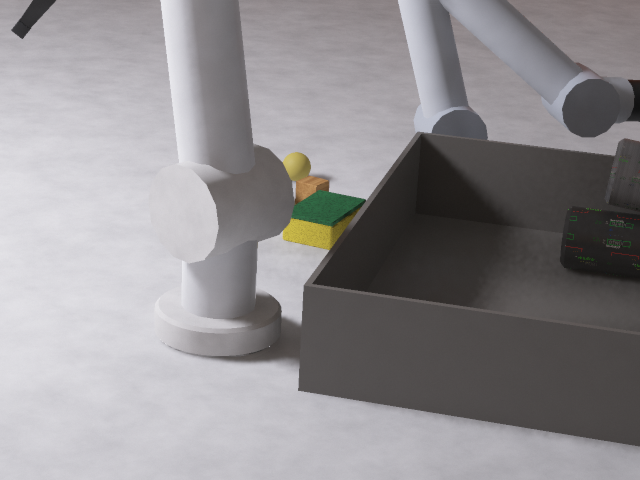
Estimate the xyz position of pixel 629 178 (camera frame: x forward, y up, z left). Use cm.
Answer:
(191.6, 7.7, -38.6)

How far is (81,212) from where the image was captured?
6.885 ft

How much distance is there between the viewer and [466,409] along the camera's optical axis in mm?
1577

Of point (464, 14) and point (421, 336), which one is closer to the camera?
point (421, 336)

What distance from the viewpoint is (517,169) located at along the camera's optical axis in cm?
209.8

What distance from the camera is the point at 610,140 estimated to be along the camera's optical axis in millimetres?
2559

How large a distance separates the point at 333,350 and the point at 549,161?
614mm

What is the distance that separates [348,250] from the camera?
1741 mm

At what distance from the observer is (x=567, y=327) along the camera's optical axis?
4.985 ft

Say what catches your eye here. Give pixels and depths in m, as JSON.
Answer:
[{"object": "ball", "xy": [297, 165], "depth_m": 2.247}]

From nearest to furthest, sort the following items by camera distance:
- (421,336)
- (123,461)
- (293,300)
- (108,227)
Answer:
(123,461) → (421,336) → (293,300) → (108,227)

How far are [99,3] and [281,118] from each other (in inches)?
36.49

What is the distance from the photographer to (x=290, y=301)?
1845 mm

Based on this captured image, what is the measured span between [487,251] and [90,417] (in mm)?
686

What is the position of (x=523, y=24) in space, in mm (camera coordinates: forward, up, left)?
(2122, 297, -281)

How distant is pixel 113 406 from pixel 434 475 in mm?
339

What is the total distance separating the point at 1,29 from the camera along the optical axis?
3074mm

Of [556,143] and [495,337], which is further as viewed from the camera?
[556,143]
